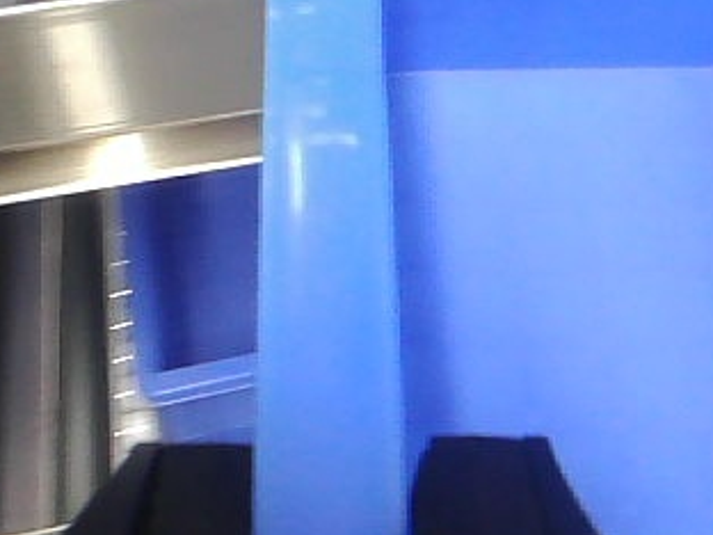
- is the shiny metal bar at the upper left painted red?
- no, it's a silvery metal colour, not red.
- Which is the closer of the two, the blue bin at 711,261 or the spot at pixel 357,492? Tell me briefly.
- The spot at pixel 357,492 is nearer the lens.
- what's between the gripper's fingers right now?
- the edge of a blue bin
- From the spot at pixel 316,504, how far is the spot at pixel 243,501? Tell me briefly.
- approx 0.7cm
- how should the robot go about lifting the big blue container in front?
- grip its rim firmly and lift slowly, keeping it level and clear of the metal frame beside it.
- what depth is the spot at pixel 243,501 at
Tell me briefly.
- Close to 10.1cm.
- Is it the case that the spot at pixel 316,504 is closer to the camera than the spot at pixel 238,28? Write 1 for yes and 0 for no.
- 1
